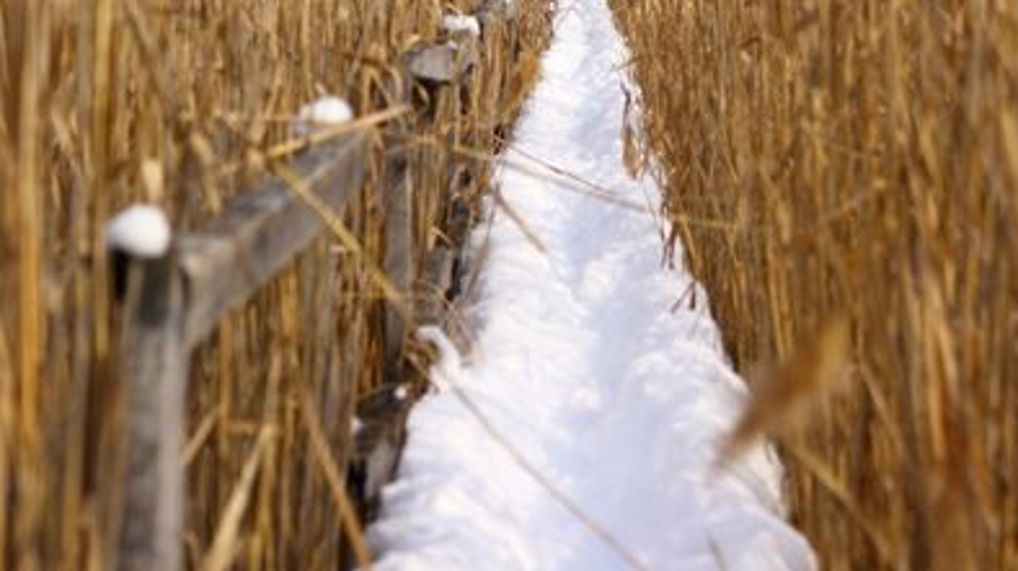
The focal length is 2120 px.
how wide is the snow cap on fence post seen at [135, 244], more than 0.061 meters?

Yes.

